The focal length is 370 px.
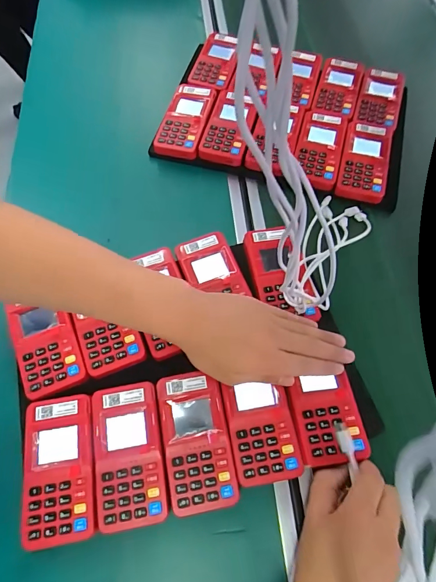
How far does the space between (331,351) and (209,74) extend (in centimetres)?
43.2

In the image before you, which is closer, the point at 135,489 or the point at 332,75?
the point at 135,489

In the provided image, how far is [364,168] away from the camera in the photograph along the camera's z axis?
45.4cm

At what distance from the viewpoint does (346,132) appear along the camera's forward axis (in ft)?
1.559

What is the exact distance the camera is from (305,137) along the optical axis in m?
0.480

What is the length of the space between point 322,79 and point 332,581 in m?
0.570

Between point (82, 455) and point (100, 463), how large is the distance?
0.060ft

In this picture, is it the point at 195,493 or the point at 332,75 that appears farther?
the point at 332,75

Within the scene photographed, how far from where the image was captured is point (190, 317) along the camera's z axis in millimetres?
310

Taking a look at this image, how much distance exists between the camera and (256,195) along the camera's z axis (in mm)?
530

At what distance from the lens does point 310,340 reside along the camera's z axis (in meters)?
0.350

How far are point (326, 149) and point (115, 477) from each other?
44.2 centimetres

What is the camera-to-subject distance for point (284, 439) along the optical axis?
0.335m

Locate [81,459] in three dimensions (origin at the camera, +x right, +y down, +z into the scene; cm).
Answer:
(-12.5, 15.4, 33.4)

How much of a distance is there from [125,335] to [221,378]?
11.9 centimetres

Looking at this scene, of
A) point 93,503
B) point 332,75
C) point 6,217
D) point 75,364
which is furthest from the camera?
point 332,75

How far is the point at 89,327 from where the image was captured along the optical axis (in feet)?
1.270

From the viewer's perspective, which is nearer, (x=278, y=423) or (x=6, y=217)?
(x=6, y=217)

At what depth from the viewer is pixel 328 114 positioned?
496 mm

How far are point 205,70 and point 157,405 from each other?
18.62 inches

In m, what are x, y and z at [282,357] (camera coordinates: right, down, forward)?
(0.059, 0.060, 0.332)

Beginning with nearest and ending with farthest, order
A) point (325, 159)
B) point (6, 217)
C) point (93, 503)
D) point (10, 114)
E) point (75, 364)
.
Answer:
point (6, 217)
point (93, 503)
point (75, 364)
point (325, 159)
point (10, 114)

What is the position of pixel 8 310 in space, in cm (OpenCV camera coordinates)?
(-22.2, 2.1, 38.8)
